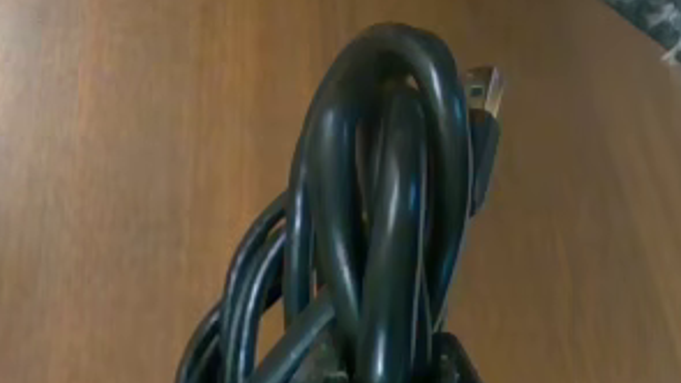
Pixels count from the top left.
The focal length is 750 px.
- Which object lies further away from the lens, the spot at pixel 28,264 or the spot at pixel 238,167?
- The spot at pixel 238,167
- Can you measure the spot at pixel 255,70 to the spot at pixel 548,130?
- 10.4 inches
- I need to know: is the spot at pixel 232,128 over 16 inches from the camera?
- Yes
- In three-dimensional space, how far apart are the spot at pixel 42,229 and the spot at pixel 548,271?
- 14.1 inches
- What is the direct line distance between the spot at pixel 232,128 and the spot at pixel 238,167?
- 1.3 inches
